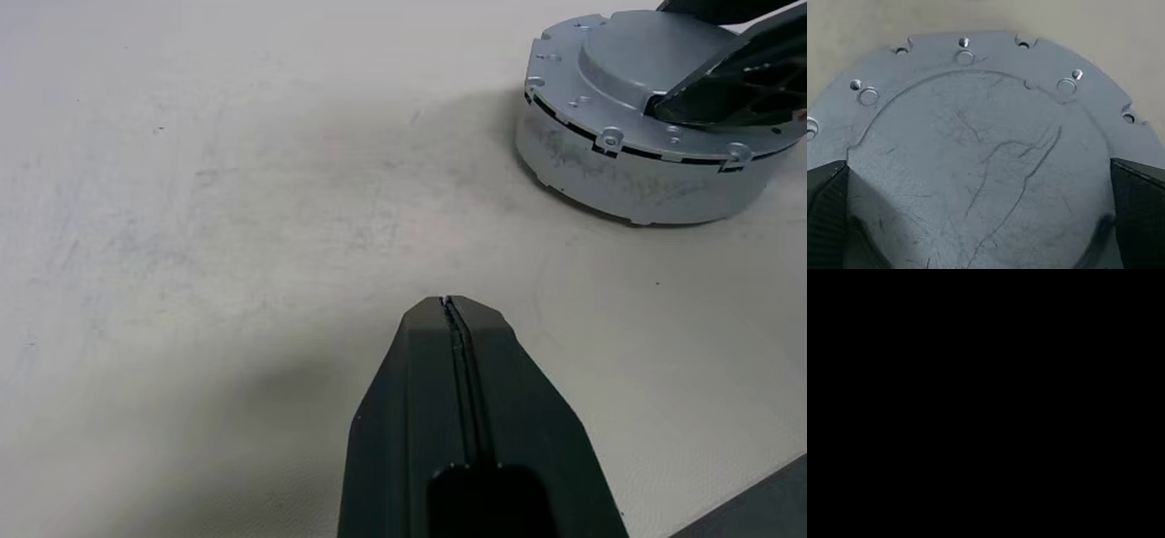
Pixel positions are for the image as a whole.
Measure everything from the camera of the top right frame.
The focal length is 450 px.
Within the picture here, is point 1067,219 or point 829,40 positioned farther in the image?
point 829,40

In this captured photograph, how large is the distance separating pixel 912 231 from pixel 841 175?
18mm

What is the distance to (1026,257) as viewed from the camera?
9.0cm

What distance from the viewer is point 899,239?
0.089 metres

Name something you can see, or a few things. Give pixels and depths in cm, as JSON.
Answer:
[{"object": "lid", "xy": [966, 114], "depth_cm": 10.2}]

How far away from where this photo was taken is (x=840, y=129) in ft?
0.326

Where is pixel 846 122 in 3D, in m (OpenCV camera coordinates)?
(-0.032, -0.003, 0.100)

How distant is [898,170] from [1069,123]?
4.0cm

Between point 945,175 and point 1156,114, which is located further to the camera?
point 1156,114

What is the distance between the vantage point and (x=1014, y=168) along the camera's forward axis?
0.097 meters

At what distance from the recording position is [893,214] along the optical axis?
9.1 cm

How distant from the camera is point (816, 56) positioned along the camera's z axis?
0.519 feet

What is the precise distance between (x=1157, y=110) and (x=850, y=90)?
0.359ft

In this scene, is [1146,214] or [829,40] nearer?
[1146,214]

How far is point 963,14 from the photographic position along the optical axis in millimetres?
173

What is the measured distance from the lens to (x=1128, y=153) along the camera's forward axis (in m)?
0.104

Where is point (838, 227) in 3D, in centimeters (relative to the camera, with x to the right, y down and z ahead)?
(-2.8, 1.8, 8.4)
